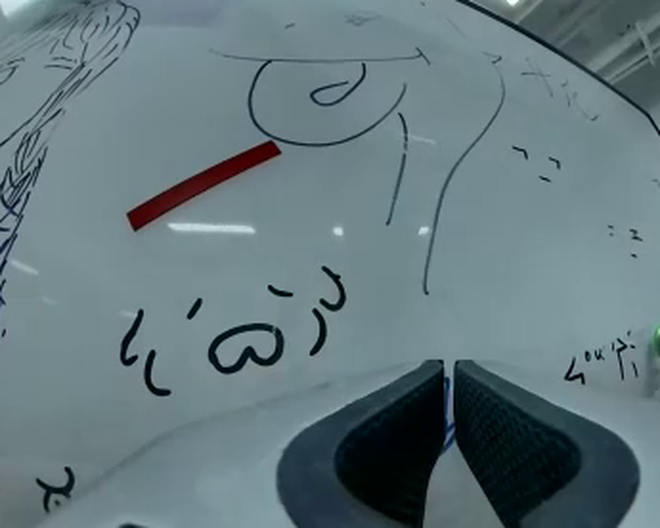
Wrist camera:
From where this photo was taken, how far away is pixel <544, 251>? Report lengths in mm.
roughly 157 mm

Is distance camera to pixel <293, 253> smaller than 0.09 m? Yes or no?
no

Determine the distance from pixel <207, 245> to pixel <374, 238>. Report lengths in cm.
roughly 7.6 cm

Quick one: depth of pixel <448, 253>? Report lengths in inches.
roughly 5.8 in

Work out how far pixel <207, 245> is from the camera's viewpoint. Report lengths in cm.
roughly 13.2 cm

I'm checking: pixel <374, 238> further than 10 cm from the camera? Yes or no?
yes

